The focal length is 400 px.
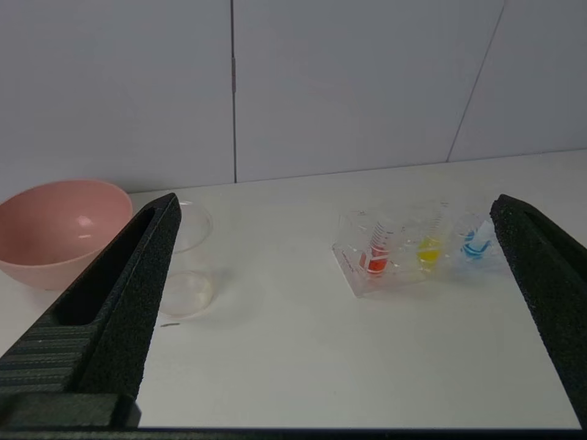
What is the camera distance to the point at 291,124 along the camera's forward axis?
588mm

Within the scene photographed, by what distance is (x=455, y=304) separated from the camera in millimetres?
467

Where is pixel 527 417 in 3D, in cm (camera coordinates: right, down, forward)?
(22.5, 18.9, 37.1)

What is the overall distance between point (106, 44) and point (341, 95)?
12.29 inches

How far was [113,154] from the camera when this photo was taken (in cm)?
54.6

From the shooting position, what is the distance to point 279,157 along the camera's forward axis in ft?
2.045

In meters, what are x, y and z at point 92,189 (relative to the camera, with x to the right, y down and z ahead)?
(-0.245, -0.038, 0.486)

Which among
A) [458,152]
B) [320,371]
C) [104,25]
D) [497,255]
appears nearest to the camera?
[320,371]

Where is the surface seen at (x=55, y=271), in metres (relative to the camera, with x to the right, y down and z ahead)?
(-0.234, 0.050, 0.392)

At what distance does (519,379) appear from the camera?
0.400 m

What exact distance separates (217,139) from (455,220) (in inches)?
14.43

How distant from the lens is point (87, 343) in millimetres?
70

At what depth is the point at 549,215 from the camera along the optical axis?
607mm

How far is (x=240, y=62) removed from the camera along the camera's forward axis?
0.508 metres

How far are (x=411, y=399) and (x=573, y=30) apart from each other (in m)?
0.628

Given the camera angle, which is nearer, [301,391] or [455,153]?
[301,391]

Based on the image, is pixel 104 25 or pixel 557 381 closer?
pixel 557 381

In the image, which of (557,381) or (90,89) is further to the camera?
(90,89)

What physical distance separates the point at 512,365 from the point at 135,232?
0.441 m

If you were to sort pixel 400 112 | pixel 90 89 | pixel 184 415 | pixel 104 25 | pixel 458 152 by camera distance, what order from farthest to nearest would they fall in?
pixel 458 152 > pixel 400 112 > pixel 90 89 > pixel 104 25 > pixel 184 415

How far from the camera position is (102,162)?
1.800 ft

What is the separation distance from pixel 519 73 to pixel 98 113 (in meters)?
0.647

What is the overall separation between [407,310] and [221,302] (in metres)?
0.215
